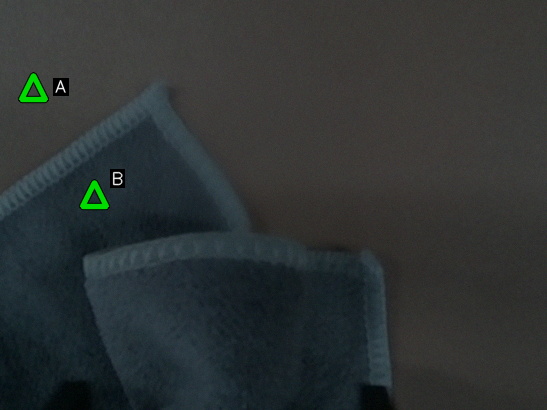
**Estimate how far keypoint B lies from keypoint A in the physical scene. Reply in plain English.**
My estimate is 1.4 inches.

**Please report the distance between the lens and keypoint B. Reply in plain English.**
Maybe 7.1 inches.

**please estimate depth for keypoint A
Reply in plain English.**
Roughly 7.1 inches from the viewpoint.

